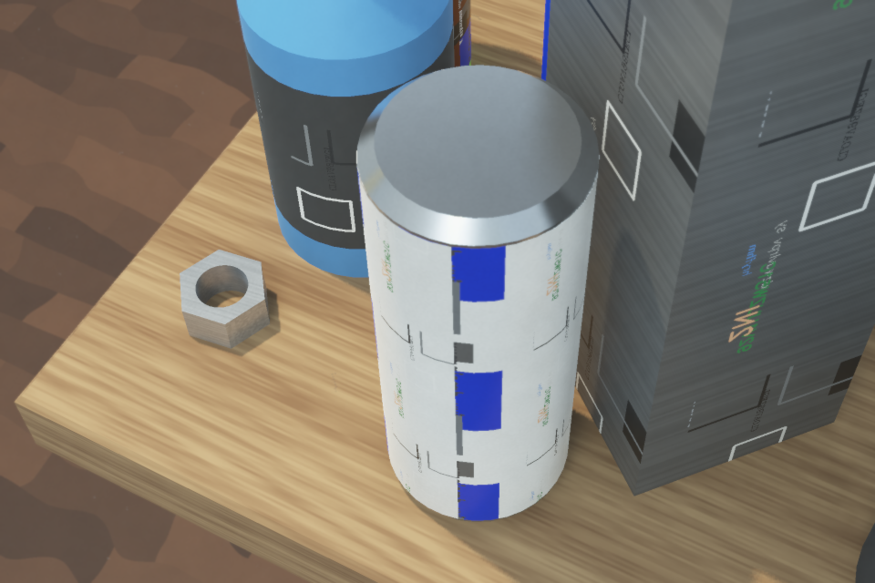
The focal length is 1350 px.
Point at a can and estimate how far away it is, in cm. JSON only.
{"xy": [478, 281], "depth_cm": 28.9}
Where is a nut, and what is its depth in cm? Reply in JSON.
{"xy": [218, 281], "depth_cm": 43.1}
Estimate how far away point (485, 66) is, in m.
0.304
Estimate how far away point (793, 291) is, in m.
0.328
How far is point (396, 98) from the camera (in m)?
0.299
